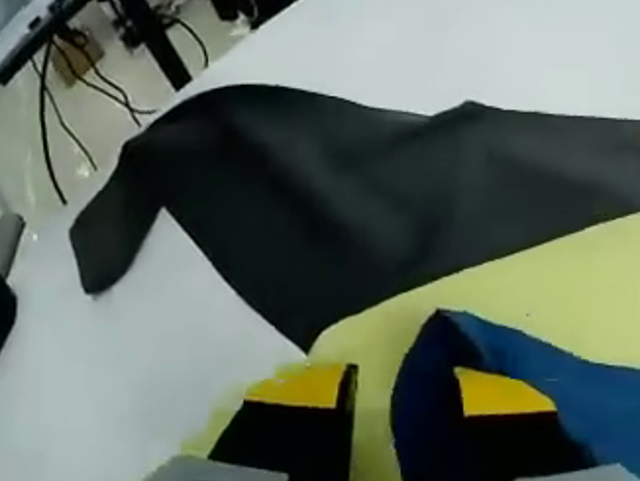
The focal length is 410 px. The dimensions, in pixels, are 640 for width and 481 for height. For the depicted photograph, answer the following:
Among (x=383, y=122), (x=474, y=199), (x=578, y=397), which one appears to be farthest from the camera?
(x=383, y=122)

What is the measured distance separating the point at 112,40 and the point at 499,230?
4.330 m

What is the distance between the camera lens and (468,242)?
0.535 ft

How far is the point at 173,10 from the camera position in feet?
9.243

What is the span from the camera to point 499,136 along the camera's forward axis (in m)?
0.184

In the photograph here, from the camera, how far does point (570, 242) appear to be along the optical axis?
0.145 meters

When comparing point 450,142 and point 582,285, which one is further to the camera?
point 450,142

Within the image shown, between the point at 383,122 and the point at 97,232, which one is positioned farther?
the point at 97,232

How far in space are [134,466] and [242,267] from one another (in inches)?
4.61

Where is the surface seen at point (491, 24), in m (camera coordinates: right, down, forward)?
(0.115, -0.147, 0.238)

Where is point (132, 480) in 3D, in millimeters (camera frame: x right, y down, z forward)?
(-95, 117, 162)

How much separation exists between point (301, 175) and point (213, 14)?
2.838 m

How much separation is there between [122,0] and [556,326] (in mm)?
599

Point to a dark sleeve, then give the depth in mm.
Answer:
(330,199), 200 mm

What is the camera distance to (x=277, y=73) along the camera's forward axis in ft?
0.951

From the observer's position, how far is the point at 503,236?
0.518 feet

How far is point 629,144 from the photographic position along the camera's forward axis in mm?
153

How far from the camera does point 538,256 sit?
0.149 m
